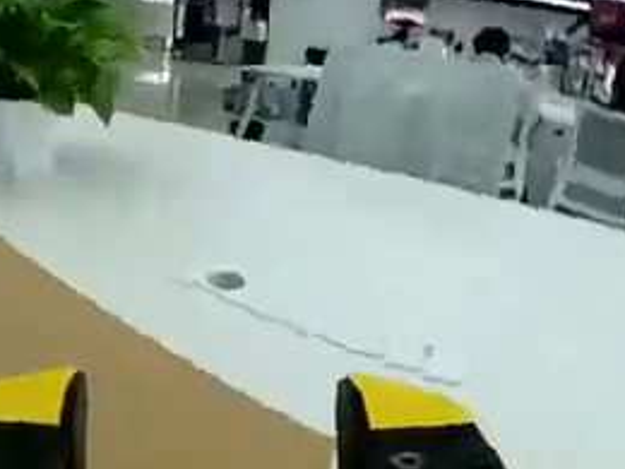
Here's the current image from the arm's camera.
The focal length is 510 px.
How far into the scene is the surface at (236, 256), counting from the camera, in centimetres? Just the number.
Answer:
54.1
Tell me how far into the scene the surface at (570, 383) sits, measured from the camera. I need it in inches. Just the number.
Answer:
15.4
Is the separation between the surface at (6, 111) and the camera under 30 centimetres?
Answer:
No
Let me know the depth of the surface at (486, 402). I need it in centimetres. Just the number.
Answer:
37.0
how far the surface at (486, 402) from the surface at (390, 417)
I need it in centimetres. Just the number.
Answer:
31.3
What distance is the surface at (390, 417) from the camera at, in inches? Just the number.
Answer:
3.9
